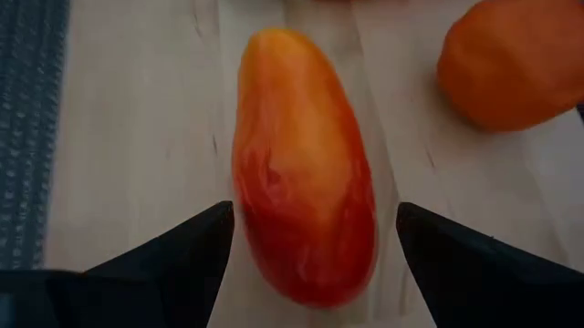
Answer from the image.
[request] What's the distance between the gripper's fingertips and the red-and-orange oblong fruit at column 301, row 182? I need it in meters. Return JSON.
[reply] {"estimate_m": 0.018}
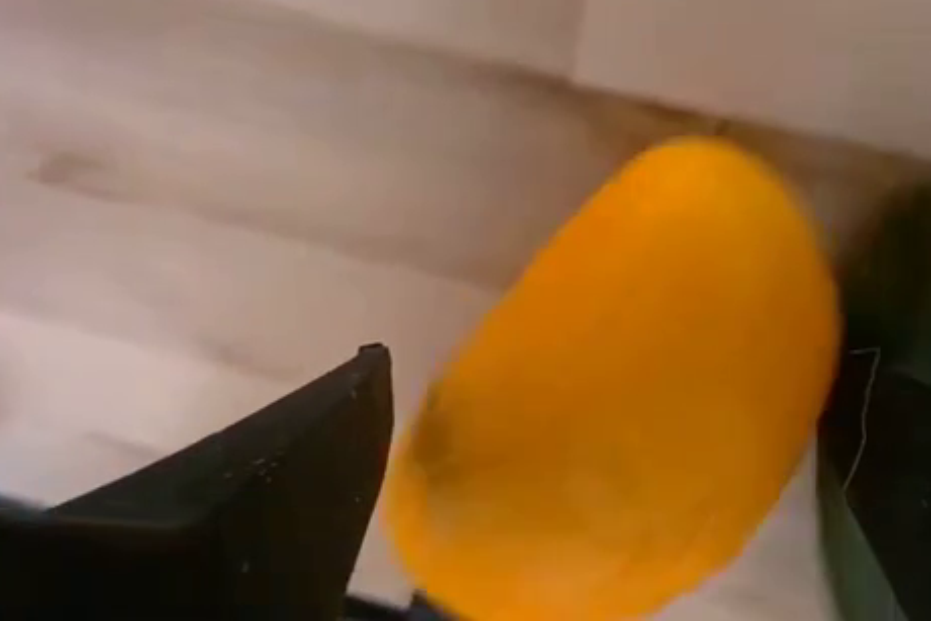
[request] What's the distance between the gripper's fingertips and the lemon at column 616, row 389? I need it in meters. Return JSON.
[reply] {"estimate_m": 0.024}
